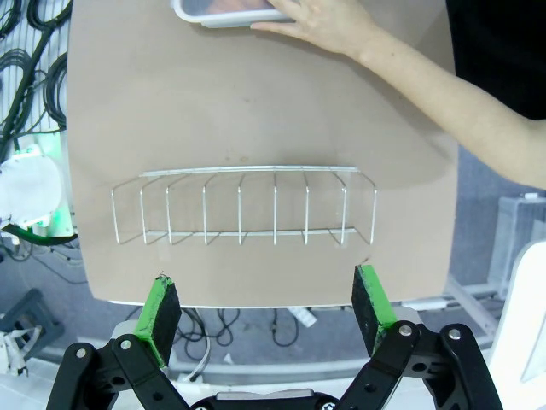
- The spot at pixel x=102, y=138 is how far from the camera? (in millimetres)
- Approximately 405 millimetres
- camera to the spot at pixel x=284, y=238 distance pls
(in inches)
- Approximately 17.0 inches
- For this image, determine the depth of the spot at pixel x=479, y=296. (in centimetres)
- Approximately 142.7 centimetres
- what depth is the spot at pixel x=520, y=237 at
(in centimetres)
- Approximately 132.4 centimetres
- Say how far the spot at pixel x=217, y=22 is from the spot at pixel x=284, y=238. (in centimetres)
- Approximately 30.5 centimetres
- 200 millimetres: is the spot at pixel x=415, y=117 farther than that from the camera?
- Yes
